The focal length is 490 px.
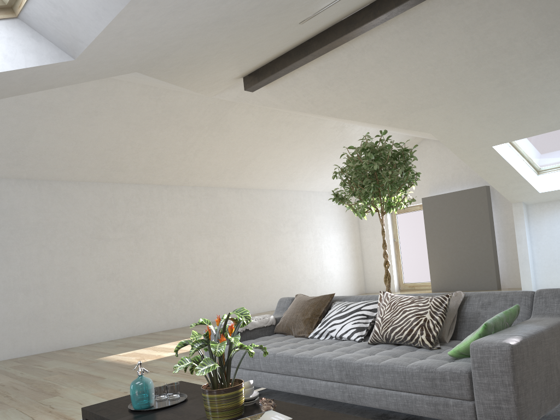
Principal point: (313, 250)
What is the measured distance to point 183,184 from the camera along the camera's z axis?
961 cm

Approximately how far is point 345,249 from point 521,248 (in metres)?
4.79

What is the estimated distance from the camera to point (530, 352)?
88.3 inches

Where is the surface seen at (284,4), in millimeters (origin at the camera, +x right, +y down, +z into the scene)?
(-232, -1967, 3887)

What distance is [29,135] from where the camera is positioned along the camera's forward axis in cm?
686

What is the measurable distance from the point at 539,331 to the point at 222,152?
762cm

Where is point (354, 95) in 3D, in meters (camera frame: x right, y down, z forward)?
(0.57, -2.18, 6.87)

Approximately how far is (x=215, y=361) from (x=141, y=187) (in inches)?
302

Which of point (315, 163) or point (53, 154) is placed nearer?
point (53, 154)

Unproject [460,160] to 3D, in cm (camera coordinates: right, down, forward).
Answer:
(336, -206, 1112)

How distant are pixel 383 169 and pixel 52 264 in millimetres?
6307

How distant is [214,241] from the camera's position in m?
10.1

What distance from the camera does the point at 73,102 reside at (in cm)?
659

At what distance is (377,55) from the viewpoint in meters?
5.99

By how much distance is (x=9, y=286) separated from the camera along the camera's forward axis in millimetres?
7430

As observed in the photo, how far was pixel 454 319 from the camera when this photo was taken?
3.05m

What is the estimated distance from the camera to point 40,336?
7665 mm

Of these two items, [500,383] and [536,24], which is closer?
[500,383]

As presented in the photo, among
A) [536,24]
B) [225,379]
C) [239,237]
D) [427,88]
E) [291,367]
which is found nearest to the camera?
[225,379]

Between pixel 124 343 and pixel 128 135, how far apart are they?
10.9 ft

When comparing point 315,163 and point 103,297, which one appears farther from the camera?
point 315,163

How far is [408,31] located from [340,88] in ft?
4.69

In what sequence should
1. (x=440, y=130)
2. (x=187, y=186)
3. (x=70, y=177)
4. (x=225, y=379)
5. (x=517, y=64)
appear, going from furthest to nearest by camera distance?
(x=187, y=186), (x=70, y=177), (x=440, y=130), (x=517, y=64), (x=225, y=379)
